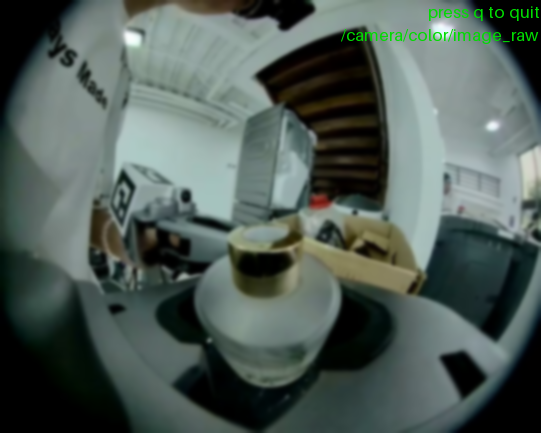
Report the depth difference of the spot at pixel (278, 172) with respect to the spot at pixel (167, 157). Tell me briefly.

Depth difference is -0.81 metres.

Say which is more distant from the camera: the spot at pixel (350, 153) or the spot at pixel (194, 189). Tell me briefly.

Looks like the spot at pixel (194, 189).

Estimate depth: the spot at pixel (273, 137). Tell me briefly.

Approximately 0.87 metres.

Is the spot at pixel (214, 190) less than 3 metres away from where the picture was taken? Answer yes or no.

yes

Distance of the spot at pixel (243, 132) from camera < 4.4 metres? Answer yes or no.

yes

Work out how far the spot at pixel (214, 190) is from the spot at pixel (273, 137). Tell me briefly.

~1.94 metres

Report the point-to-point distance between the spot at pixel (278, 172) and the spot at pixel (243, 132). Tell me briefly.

That's roughly 2.34 metres.

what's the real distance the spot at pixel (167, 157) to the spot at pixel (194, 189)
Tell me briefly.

Just about 0.73 metres.

